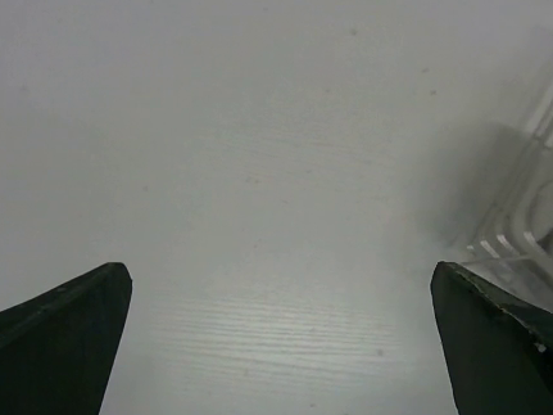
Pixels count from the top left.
Prompt: Depth estimate for pixel 102,332, please. Roughly is fine. Spell it out.
Response: thirteen centimetres

Prompt: Tell me how far into the scene pixel 306,77 sits, measured from the camera. Roughly is fine. Spell it out.
Response: forty-nine centimetres

Prompt: Please report the distance between the lens and pixel 186,234. Roughly is fine. Spell it out.
Response: forty-one centimetres

